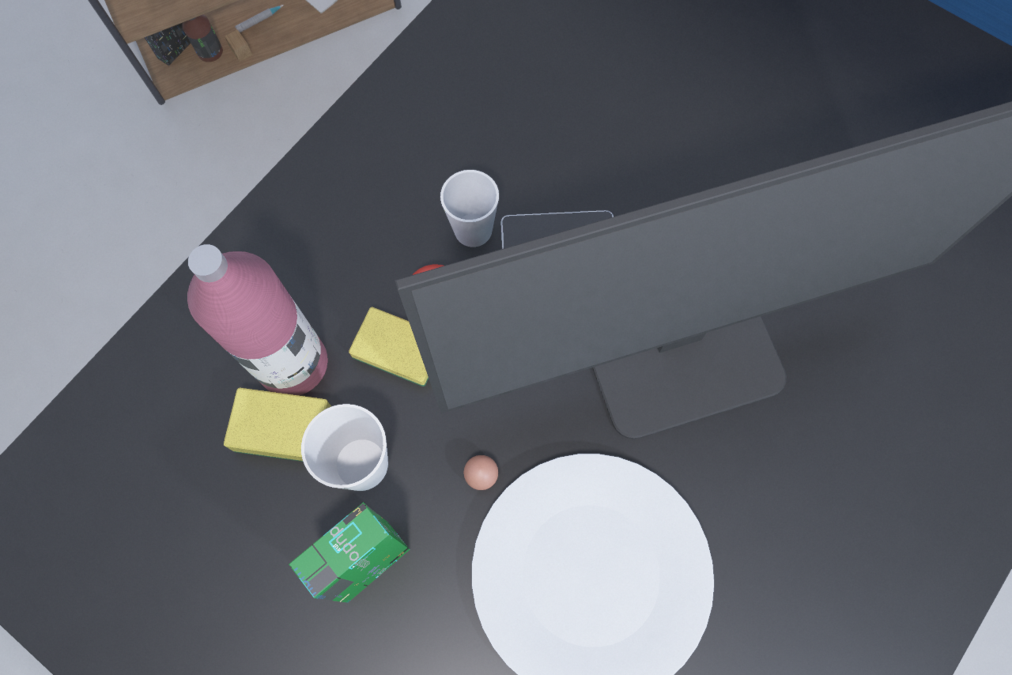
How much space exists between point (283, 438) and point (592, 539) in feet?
1.222

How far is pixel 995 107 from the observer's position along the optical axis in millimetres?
643

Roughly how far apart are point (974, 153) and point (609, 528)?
1.750 ft

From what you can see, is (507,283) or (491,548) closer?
(507,283)

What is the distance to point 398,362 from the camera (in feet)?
3.365

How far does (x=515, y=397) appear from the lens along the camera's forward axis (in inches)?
40.78

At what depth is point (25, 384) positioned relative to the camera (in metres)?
1.814

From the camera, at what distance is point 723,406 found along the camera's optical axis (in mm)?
1019

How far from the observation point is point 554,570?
0.967 meters

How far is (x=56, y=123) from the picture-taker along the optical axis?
201.8 centimetres

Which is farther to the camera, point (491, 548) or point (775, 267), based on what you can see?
point (491, 548)

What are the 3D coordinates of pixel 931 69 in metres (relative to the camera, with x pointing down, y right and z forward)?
(-0.369, 0.585, 1.178)

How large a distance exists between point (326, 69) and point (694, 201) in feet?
5.377

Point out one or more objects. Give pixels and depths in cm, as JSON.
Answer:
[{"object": "cup", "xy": [470, 204], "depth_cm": 109.1}, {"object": "box", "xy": [349, 556], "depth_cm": 81.1}]

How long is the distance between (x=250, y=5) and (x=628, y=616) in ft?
5.871

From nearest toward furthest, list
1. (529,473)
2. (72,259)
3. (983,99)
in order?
(529,473) < (983,99) < (72,259)

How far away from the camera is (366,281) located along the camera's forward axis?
3.562 ft

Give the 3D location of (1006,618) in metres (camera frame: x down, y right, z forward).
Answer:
(0.540, 0.962, 1.644)
